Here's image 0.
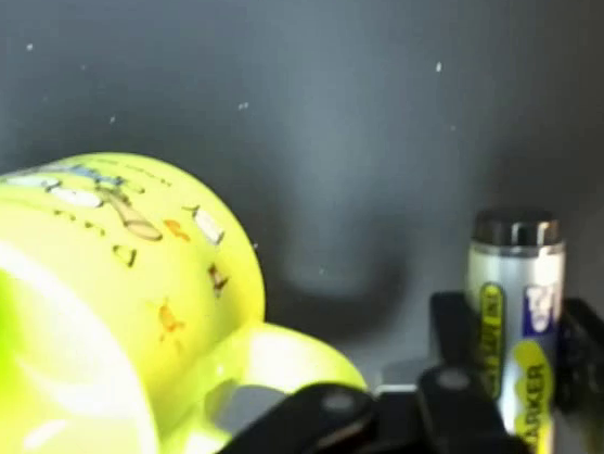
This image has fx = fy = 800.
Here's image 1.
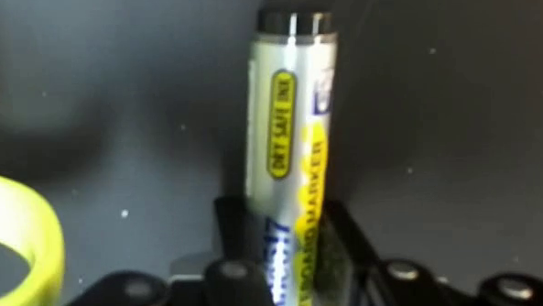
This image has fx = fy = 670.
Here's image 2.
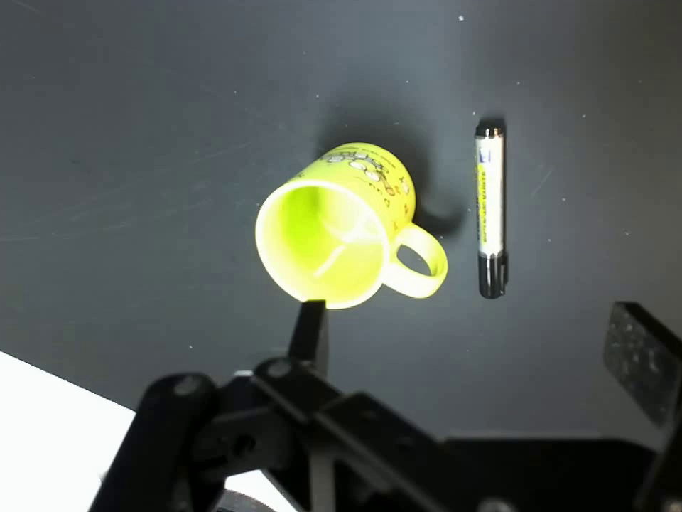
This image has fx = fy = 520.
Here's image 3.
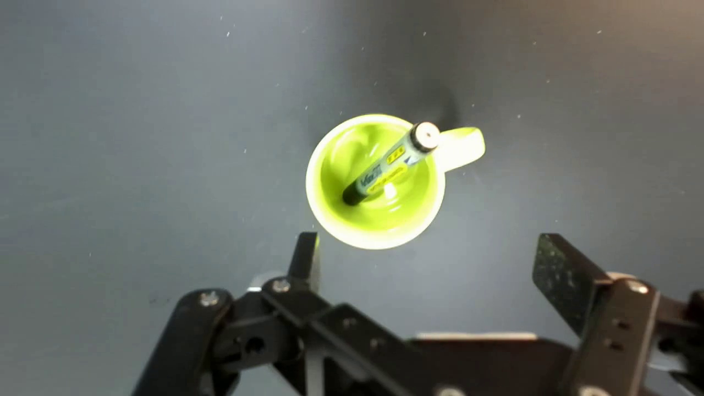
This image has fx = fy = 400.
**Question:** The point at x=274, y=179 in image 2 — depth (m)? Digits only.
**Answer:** 0.416

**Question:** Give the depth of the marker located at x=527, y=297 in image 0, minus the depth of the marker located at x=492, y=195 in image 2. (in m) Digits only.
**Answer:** -0.195

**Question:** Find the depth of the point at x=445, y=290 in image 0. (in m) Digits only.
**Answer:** 0.224

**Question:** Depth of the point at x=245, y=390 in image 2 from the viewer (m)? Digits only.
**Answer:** 0.116

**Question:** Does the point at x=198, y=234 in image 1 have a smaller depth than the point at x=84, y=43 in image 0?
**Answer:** yes

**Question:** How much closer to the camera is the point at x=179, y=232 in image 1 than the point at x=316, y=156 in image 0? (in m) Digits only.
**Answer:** 0.038

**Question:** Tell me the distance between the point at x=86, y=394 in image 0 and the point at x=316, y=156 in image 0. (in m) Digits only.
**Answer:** 0.099

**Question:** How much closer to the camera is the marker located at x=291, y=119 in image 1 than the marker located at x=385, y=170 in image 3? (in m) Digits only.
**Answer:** 0.105

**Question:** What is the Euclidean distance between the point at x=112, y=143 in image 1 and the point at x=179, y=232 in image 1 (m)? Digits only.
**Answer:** 0.031

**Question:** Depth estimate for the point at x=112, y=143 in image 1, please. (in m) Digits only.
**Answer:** 0.173

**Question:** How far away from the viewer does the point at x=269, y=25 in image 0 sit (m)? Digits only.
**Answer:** 0.215

